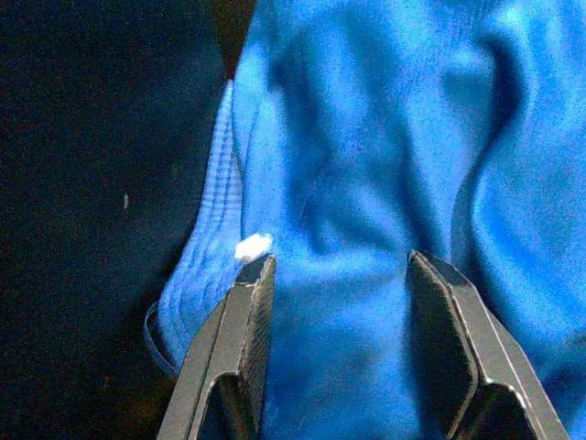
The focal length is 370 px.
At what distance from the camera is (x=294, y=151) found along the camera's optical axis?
12.2 cm

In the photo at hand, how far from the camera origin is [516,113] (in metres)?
0.096

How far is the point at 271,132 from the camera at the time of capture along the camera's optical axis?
127 mm

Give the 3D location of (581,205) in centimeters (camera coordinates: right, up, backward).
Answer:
(7.3, 0.4, -9.3)

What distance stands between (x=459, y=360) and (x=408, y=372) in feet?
0.053

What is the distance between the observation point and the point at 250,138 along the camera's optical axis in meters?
0.129

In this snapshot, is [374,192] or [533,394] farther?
[374,192]

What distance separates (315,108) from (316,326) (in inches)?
2.58

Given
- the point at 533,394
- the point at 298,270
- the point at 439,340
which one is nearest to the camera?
the point at 533,394

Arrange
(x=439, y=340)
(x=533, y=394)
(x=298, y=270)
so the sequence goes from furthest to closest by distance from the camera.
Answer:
1. (x=298, y=270)
2. (x=439, y=340)
3. (x=533, y=394)

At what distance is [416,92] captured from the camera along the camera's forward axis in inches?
3.95

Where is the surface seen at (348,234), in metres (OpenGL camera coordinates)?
(0.016, -0.004, -0.105)

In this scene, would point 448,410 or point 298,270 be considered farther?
point 298,270

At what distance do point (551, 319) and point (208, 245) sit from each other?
0.101 metres

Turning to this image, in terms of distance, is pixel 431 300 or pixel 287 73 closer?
pixel 431 300

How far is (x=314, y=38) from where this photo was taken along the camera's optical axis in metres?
0.116

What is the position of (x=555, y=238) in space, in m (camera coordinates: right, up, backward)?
(0.066, -0.004, -0.092)

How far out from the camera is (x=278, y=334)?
0.099m

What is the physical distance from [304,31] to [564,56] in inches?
2.87

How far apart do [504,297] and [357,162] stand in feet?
0.166

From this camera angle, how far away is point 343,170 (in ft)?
0.354

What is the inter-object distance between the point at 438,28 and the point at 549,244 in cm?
6.4

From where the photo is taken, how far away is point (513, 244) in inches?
3.64
